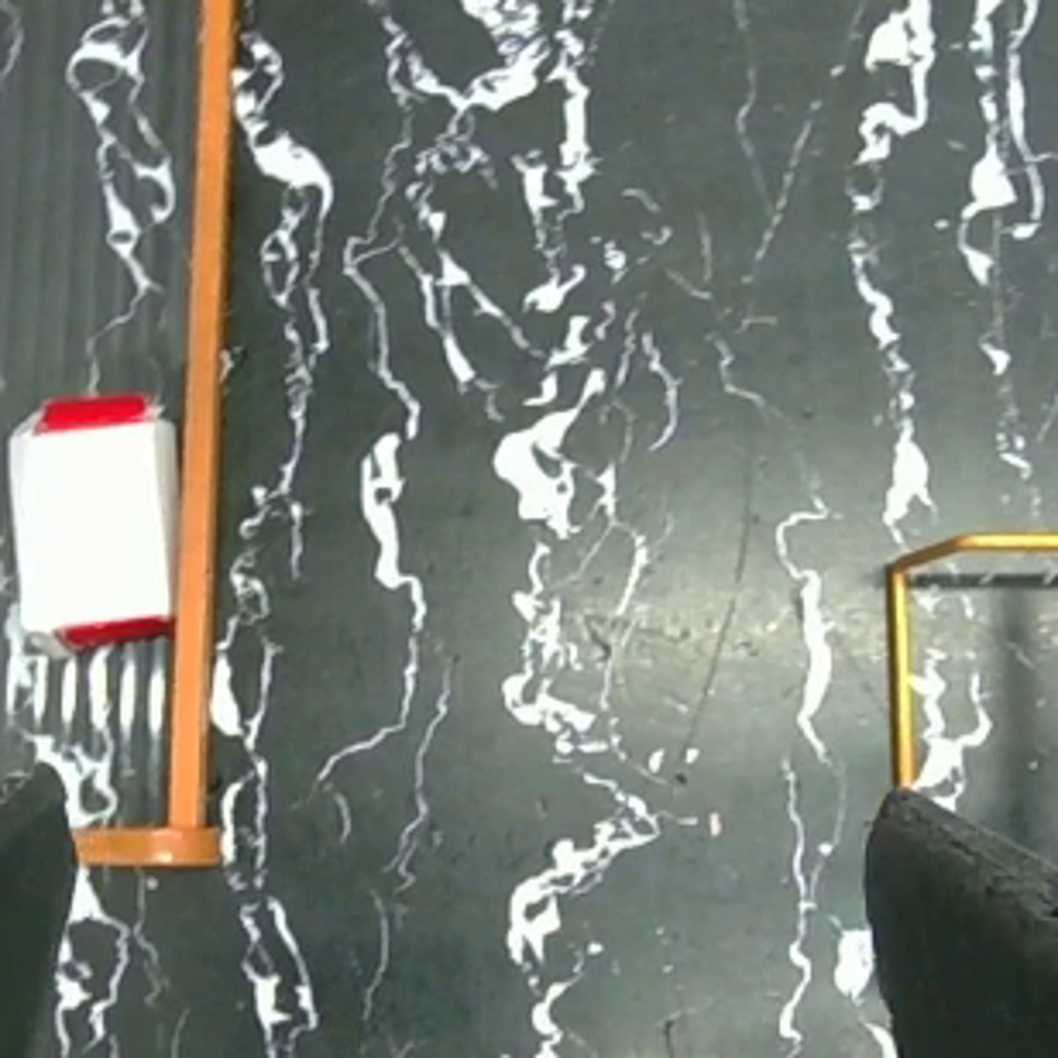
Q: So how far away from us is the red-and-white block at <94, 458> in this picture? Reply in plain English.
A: Roughly 439 mm.
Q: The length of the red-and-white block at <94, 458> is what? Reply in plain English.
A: Looks like 83 mm.
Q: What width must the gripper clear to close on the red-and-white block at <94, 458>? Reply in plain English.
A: Best guess: 53 mm.
